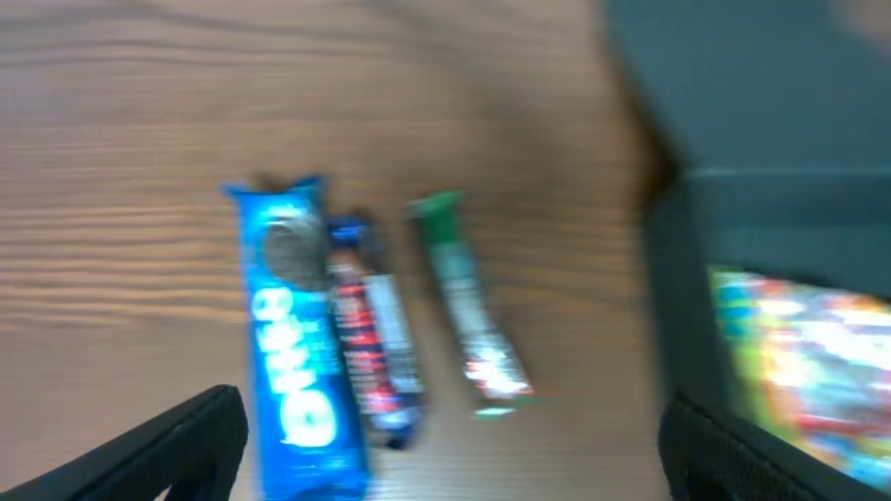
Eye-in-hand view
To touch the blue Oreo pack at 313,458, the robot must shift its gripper 2.7 in left, 5.0 in down and 3.6 in forward.
